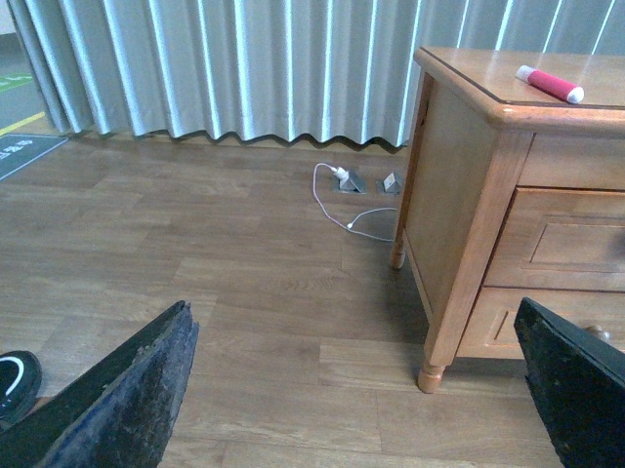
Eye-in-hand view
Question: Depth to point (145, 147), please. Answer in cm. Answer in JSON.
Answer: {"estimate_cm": 166.1}

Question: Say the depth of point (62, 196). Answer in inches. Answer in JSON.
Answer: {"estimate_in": 50.3}

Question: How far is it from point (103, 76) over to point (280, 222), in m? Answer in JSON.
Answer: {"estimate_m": 1.050}

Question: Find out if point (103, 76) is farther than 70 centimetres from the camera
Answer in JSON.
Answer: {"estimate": true}

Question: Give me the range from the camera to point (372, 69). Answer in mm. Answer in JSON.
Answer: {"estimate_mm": 1526}

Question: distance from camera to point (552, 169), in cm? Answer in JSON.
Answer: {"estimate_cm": 43.2}

